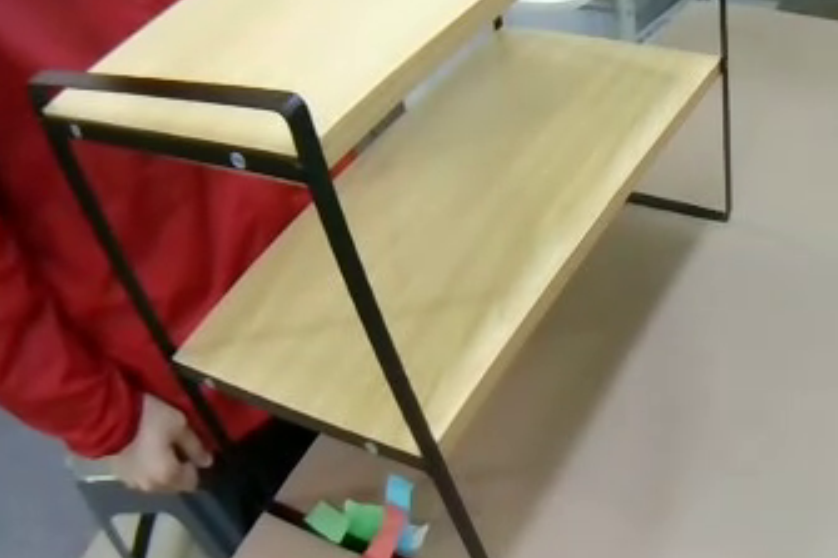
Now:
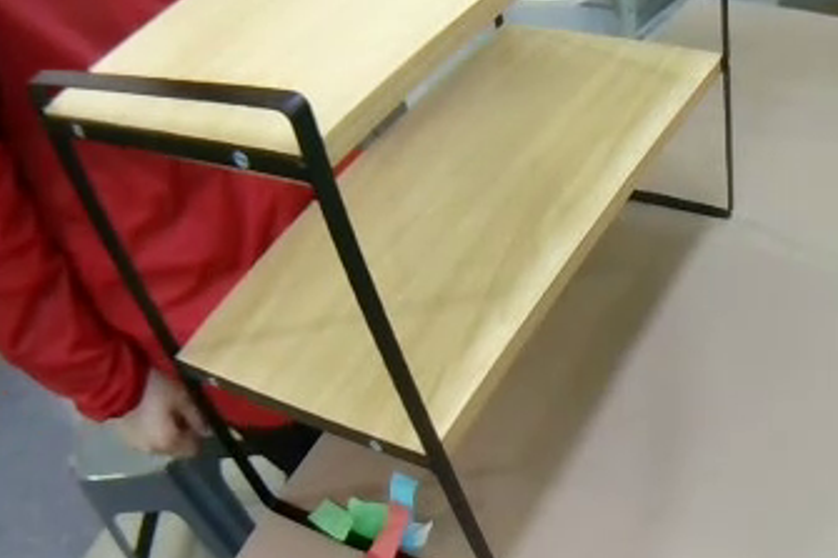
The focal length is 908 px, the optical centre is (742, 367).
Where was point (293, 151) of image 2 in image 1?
[290, 152]
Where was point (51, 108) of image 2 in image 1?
[50, 109]
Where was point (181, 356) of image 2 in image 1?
[178, 357]
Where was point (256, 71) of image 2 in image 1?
[252, 72]
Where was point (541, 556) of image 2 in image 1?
out of view
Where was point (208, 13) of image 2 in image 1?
[207, 13]
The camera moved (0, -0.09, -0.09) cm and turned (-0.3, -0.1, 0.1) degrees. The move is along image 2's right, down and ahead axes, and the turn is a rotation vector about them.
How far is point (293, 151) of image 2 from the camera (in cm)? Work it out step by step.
Same point in image 1: (290, 152)
Lens distortion: too large to triangulate
Estimated depth ≈ 29.0 cm
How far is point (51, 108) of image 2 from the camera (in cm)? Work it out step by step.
Same point in image 1: (50, 109)
Lens distortion: too large to triangulate
Estimated depth ≈ 33.3 cm
